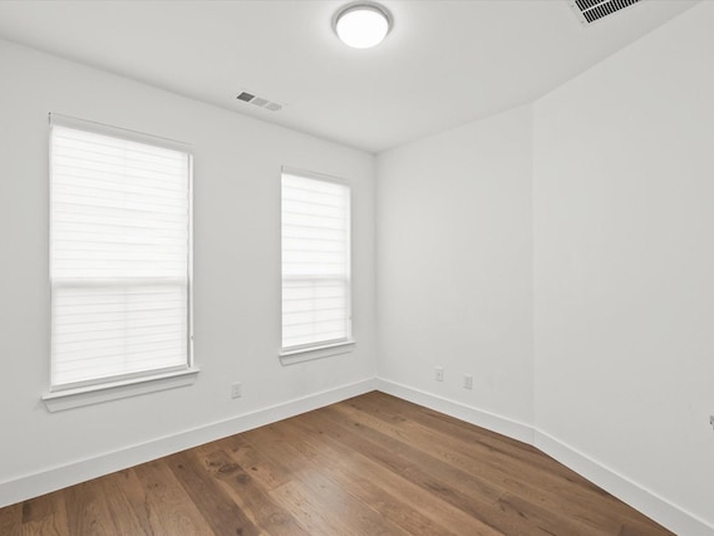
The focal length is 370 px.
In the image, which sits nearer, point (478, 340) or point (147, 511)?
point (147, 511)

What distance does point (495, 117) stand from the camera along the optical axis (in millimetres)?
3283

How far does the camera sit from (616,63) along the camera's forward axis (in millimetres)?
2340

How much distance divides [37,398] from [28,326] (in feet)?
1.46

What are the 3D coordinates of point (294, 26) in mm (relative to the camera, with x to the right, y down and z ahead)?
(-355, -1351, 2081)

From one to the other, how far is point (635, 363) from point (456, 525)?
4.59ft

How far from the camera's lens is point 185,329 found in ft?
9.43

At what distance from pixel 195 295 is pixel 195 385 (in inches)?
27.9

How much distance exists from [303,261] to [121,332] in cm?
168

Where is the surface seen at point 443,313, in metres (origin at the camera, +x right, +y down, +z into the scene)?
(0.85, 0.44, 3.68)

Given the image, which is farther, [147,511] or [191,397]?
[191,397]

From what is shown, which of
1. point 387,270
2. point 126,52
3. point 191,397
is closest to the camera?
point 126,52

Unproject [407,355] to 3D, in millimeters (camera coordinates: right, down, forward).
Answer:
(534, 946, 4023)

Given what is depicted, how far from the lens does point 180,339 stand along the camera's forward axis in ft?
9.35

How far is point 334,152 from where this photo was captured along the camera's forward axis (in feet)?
13.0

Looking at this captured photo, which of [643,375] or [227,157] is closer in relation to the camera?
[643,375]

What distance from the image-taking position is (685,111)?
1.99 m

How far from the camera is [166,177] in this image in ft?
9.14

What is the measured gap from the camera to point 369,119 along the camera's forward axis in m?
3.38

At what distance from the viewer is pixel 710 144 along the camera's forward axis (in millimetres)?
1891

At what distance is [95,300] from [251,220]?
1317 mm

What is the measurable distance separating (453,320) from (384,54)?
2.35 metres

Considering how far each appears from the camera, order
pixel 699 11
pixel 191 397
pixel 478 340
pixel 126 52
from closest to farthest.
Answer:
1. pixel 699 11
2. pixel 126 52
3. pixel 191 397
4. pixel 478 340
